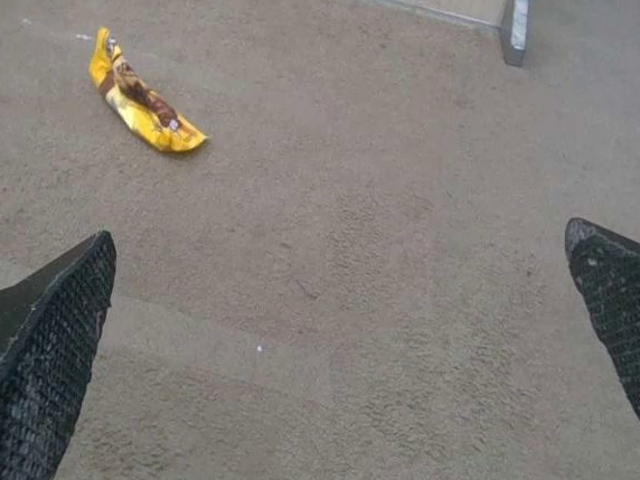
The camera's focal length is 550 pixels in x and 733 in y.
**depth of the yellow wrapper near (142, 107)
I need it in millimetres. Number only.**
714

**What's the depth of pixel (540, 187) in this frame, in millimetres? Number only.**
814

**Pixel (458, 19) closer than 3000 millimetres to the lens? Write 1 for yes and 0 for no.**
1

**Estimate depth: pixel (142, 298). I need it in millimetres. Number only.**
540

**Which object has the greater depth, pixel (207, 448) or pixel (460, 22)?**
pixel (460, 22)

